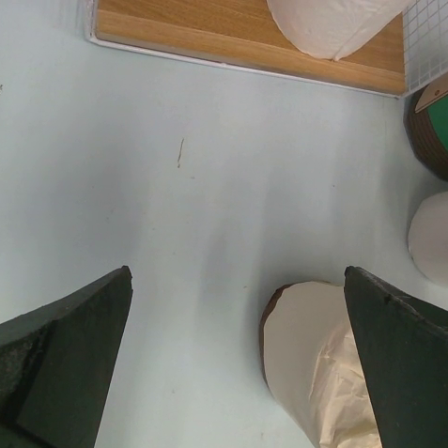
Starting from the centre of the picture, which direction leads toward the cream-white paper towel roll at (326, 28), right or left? right
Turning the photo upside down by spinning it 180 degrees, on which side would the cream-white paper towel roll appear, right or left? left
